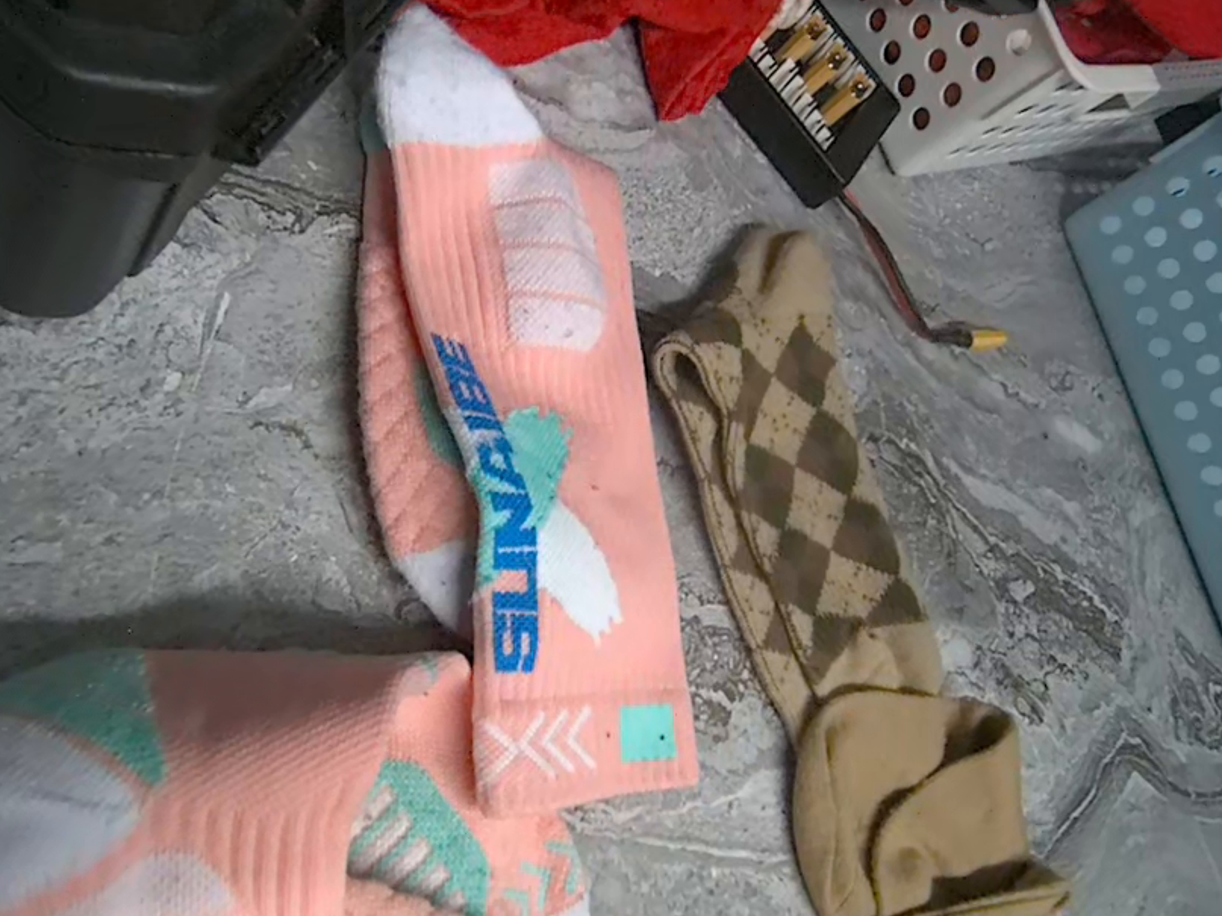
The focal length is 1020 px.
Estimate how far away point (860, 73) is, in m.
0.416
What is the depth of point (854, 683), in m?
0.337
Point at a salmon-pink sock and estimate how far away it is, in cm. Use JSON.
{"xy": [511, 233], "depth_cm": 30.3}
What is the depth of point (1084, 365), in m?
0.475
